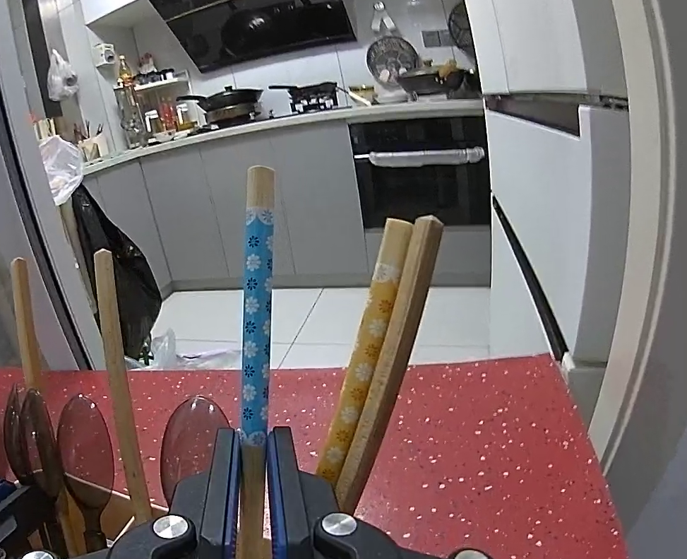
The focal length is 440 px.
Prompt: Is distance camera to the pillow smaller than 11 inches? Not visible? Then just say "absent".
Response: absent

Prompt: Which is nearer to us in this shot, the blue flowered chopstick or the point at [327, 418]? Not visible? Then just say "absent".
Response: blue flowered chopstick

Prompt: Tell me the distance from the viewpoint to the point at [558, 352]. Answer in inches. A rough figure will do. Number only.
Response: 20

